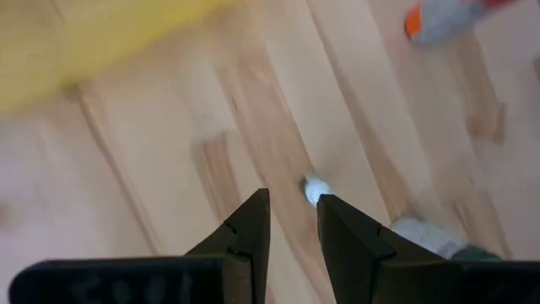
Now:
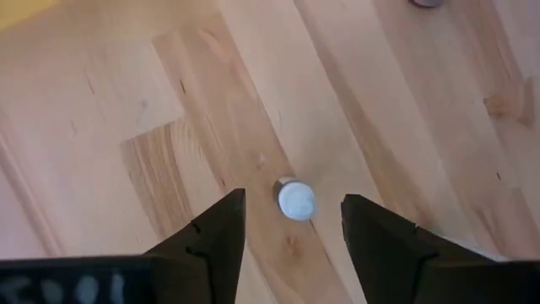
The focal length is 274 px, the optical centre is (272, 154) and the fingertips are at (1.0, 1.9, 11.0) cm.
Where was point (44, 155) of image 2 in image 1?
[138, 156]
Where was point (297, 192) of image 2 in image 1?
[320, 188]
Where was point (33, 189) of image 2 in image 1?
[132, 184]
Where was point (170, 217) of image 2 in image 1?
[224, 203]
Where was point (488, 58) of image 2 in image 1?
[471, 87]
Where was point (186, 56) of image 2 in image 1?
[238, 81]
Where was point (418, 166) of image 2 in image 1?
[409, 170]
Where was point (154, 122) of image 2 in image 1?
[214, 129]
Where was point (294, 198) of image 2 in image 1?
[318, 192]
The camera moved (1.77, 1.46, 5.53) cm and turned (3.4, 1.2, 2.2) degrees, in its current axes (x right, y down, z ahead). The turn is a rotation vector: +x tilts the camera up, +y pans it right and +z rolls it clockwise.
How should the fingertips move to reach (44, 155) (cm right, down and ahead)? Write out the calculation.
Same point in image 1: (138, 156)
Lens distortion: small
Corrected for the turn = (138, 156) rotated by (-3.4, -1.2, -2.2) degrees = (131, 178)
Shift in x = 131 - 44 = 87 px
Pixels from centre = 131 - 272 = -141 px
Depth = (focal length · move right - pixels from centre · move ahead) / shift = (274 · 1.77 - (-141) · 5.53) / 87 = (484.98 - (-779.73)) / 87 = 1264.71 / 87 = 14.5 cm
Right of the camera = (x - centre x) · depth / focal length = (44 - 272) · 14.5 / 274 = -12.1 cm
Down from the camera = (y - centre y) · depth / focal length = (155 - 154) · 14.5 / 274 = 0.1 cm
From the fingertips = (right, down, depth) - fingertips = (-12.1, 0.1, 14.5) - (1.0, 1.9, 11.0) = (-13.1, -1.8, 3.5) cm
Is that point where the fingertips would close? no
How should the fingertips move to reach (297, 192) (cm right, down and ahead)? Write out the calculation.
Same point in image 1: (320, 188)
Lens distortion: small
Corrected for the turn = (320, 188) rotated by (-3.4, -1.2, -2.2) degrees = (316, 203)
Shift in x = 316 - 297 = 19 px
Pixels from centre = 316 - 272 = 44 px
Depth = (focal length · move right - pixels from centre · move ahead) / shift = (274 · 1.77 - 44 · 5.53) / 19 = (484.98 - 243.32) / 19 = 241.66 / 19 = 12.7 cm
Right of the camera = (x - centre x) · depth / focal length = (297 - 272) · 12.7 / 274 = 1.2 cm
Down from the camera = (y - centre y) · depth / focal length = (192 - 154) · 12.7 / 274 = 1.8 cm
From the fingertips = (right, down, depth) - fingertips = (1.2, 1.8, 12.7) - (1.0, 1.9, 11.0) = (0.2, -0.1, 1.7) cm
Is that point where the fingertips would close? no
